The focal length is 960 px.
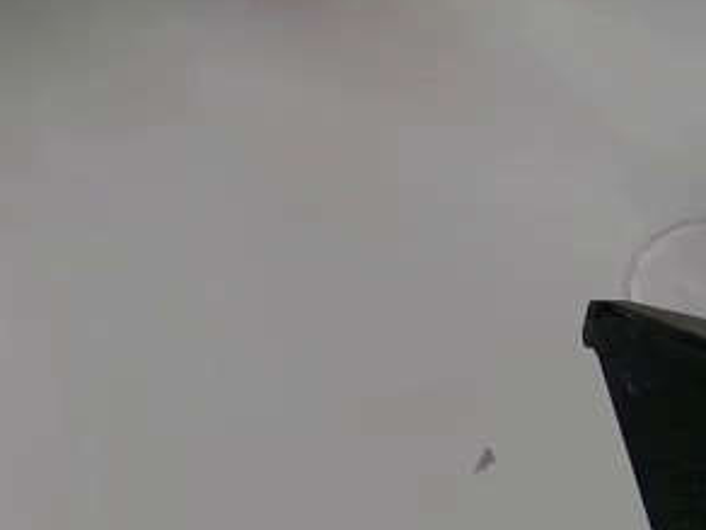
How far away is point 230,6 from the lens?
0.324m

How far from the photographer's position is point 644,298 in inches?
9.74

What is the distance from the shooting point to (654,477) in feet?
0.326

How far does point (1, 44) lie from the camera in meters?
0.295

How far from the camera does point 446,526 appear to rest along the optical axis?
191 millimetres
